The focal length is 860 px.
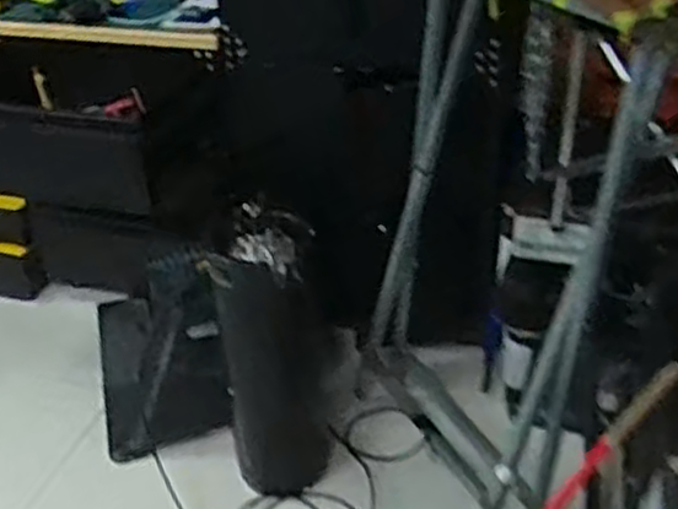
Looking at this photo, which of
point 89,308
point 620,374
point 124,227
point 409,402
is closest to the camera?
point 620,374

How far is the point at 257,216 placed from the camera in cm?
172.3

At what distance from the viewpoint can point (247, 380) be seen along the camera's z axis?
72.46 inches

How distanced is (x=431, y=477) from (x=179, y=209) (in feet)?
2.959

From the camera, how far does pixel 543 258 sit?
6.049 ft

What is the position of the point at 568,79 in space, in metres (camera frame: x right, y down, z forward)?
(0.438, -0.336, 1.668)

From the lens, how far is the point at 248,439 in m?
1.895

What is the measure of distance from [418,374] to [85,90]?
1088mm

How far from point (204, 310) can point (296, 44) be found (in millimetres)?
657

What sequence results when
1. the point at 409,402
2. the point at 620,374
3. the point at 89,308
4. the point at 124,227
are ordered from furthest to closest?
the point at 89,308 > the point at 124,227 > the point at 409,402 > the point at 620,374

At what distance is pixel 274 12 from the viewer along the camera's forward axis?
2026mm

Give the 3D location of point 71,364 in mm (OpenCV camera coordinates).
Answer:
(-730, 302, 2346)

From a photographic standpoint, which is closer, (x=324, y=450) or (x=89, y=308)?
(x=324, y=450)

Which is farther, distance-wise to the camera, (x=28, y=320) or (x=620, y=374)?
(x=28, y=320)

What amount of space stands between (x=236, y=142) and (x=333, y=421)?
72.0 centimetres

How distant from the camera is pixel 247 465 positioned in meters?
1.930

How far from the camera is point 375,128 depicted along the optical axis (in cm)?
200.6

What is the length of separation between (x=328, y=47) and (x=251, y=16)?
0.210 m

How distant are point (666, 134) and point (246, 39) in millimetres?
1061

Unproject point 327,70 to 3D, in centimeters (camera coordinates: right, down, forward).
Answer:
(-2.7, -42.9, 201.7)

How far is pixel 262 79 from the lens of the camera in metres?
2.089

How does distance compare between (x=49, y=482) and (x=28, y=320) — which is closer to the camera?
(x=49, y=482)

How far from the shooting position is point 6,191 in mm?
2460
